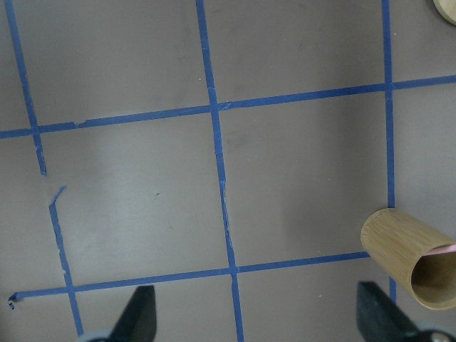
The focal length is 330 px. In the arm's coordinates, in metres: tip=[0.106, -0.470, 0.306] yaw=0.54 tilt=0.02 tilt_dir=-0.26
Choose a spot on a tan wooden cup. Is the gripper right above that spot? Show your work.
Tan wooden cup: at (397, 240)
Going straight down, the gripper lands at: (235, 184)
Gap right in the image ≈ 0.193 m
Gap up in the image ≈ -0.061 m
Image right, in the arm's axes = (cos(yaw), sin(yaw)) = (cos(0.54), sin(0.54)) = (0.858, 0.514)
Image up, in the arm's axes = (-sin(yaw), cos(yaw)) = (-0.514, 0.858)
Move = gap right × image right + gap up × image up = 0.193 × (0.858, 0.514) + (-0.061) × (-0.514, 0.858) = (0.197, 0.047) m
Goal = tip + move = (0.106, -0.470) + (0.197, 0.047) = (0.303, -0.423) m
Distance to move = √(0.197² + 0.047²) = 0.203 m
Lined up (within 0.02 m)? 0.203 ≥ 0.02, so no
